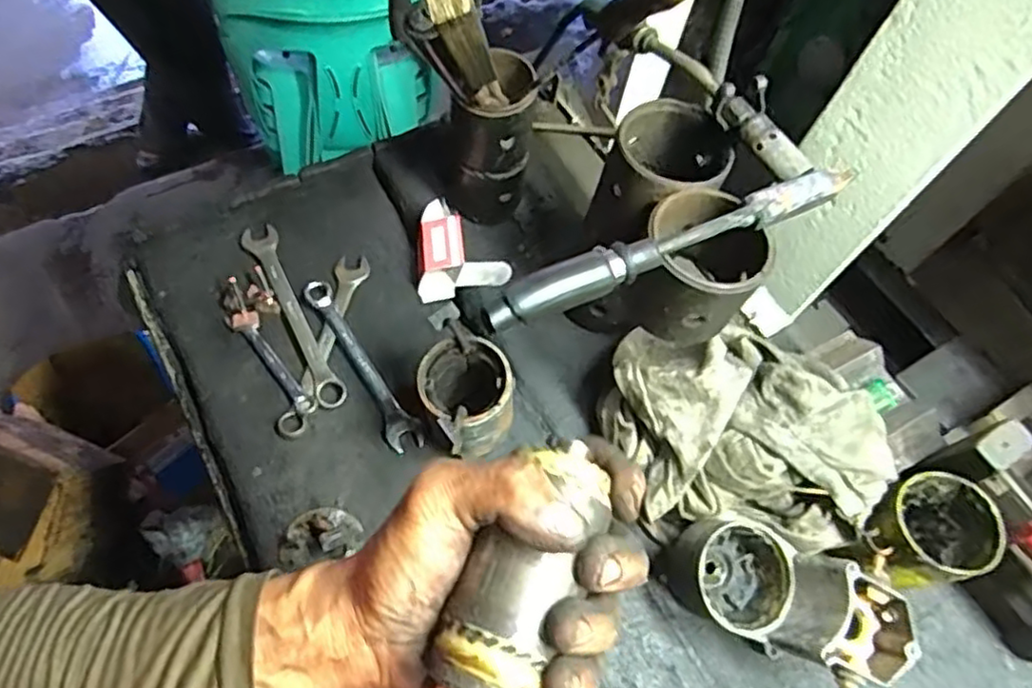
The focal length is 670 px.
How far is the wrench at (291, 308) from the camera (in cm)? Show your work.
Edge pixels: (250, 229), (333, 409)
Physical size across the view ≈ 19.9 cm
Size in the image = √((333 − 250)² + (409 − 229)²) = 198 px
Distance = focal length × physical size ÷ size in the image = 670 × 19.9 ÷ 198 = 67.3 cm
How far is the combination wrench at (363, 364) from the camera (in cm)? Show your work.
Edge pixels: (308, 282), (405, 451)
Physical size across the view ≈ 18.9 cm
Size in the image = √((405 − 308)² + (451 − 282)²) = 195 px
Distance = focal length × physical size ÷ size in the image = 670 × 18.9 ÷ 195 = 64.9 cm
